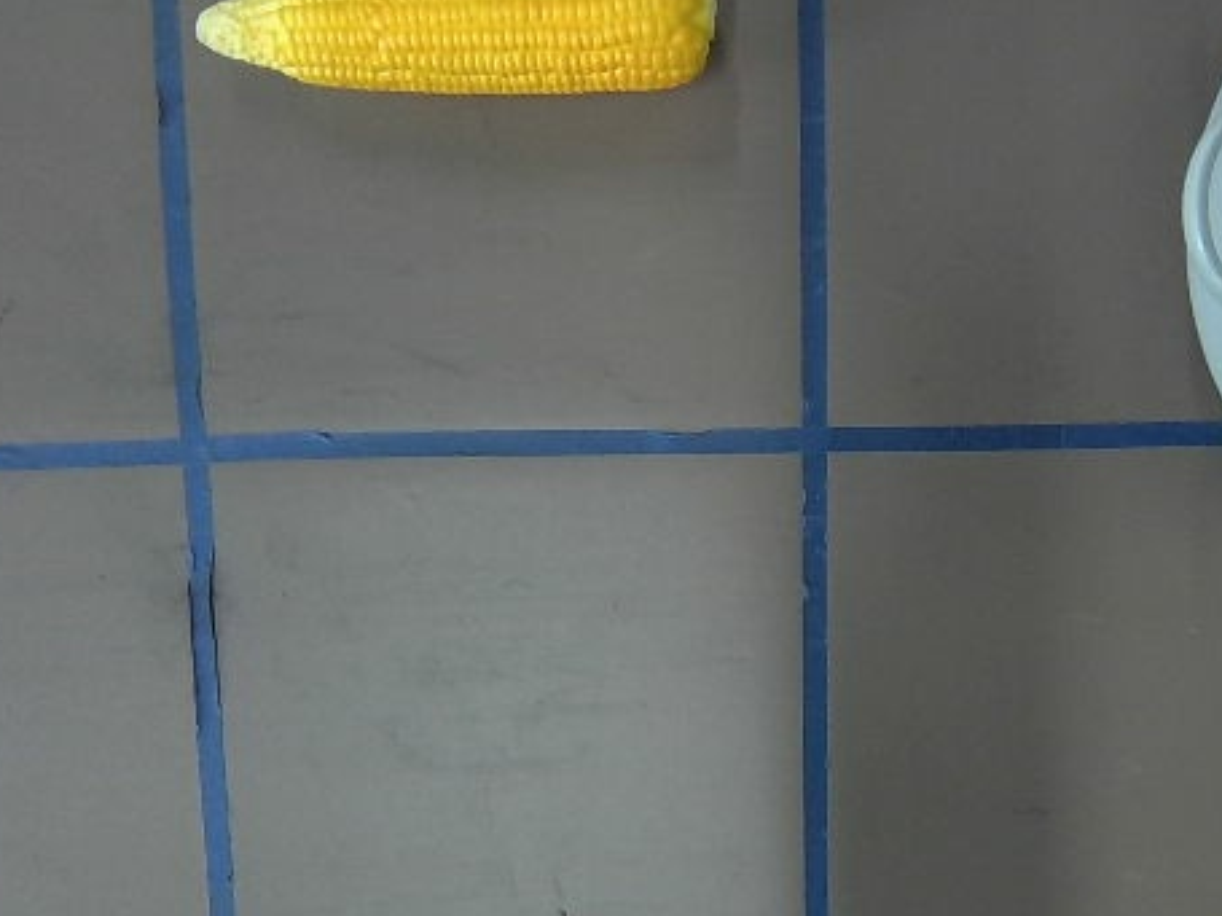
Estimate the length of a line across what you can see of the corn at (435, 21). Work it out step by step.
Physical span: about 18.4 cm
Edges: (197, 30), (715, 12)
Span in the image = sqrt((715 - 197)^2 + (30 - 12)^2) = 518 px
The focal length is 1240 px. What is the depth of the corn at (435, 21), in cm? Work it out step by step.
Distance from the camera = focal length * physical span / span in the image = 1240 * 18.4 / 518 = 44.0 cm
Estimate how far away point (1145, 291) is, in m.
0.480
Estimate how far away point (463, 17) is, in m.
0.422
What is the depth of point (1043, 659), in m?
0.496
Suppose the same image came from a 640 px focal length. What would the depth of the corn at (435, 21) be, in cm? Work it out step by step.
Distance from the camera = focal length * physical span / span in the image = 640 * 18.4 / 518 = 22.7 cm
